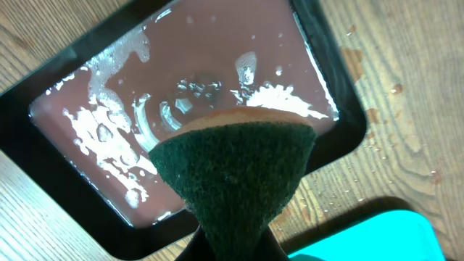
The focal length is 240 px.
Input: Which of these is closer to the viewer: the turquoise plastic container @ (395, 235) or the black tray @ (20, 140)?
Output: The black tray.
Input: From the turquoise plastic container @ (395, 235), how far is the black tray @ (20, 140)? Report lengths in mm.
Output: 404 millimetres.
